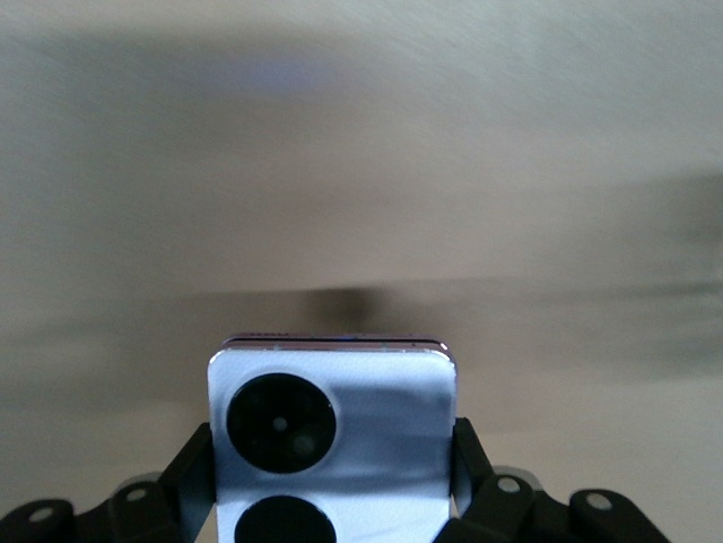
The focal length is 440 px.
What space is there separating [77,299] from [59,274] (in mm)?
11

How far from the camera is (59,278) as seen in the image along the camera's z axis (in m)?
0.163

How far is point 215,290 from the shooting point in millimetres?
170

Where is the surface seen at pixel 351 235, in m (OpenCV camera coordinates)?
(-0.005, -0.014, 0.164)

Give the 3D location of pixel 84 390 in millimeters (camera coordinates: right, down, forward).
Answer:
(-121, 51, 187)

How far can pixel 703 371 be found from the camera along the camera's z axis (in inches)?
8.13

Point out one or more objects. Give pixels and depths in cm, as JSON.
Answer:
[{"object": "phone", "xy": [339, 417], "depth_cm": 12.8}]

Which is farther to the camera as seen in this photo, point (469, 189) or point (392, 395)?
point (469, 189)

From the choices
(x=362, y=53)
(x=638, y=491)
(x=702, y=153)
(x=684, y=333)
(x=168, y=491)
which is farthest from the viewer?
(x=638, y=491)

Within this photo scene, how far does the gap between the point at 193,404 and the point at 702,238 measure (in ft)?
0.738

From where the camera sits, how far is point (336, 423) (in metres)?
0.127

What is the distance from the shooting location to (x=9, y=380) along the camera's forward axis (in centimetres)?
18.2

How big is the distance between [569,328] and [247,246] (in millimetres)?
140

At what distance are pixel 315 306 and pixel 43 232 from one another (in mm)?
102

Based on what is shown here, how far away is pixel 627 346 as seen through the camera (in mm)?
197

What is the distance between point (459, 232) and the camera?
0.545ft

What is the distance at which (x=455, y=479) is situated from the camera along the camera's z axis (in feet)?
0.444

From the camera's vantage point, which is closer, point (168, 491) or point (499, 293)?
point (168, 491)
